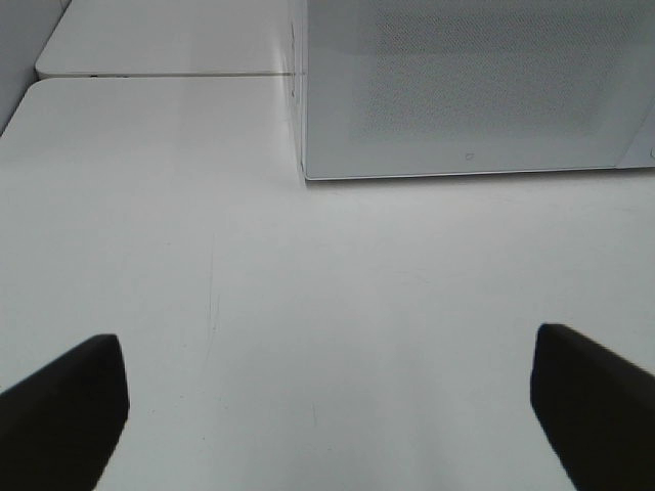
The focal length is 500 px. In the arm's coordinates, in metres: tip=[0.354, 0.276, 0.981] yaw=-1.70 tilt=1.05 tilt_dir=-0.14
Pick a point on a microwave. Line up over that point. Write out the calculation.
Microwave: pixel (410, 87)
Spot straight below the gripper: below the picture
Error right in the picture ≈ 0.087 m
Error up in the picture ≈ 0.350 m
Picture right, in the arm's axes = (cos(yaw), sin(yaw)) = (cos(-1.70), sin(-1.70)) = (-0.129, -0.992)
Picture up, in the arm's axes = (-sin(yaw), cos(yaw)) = (0.992, -0.129)
Move = error right · picture right + error up · picture up = 0.087 · (-0.129, -0.992) + 0.350 · (0.992, -0.129) = (0.336, -0.131) m
New position = tip + move = (0.354, 0.276) + (0.336, -0.131) = (0.690, 0.145) m
Length of the move = √(0.336² + (-0.131)²) = 0.361 m
Lined up before the move (within 0.02 m)? 0.361 ≥ 0.02, so no
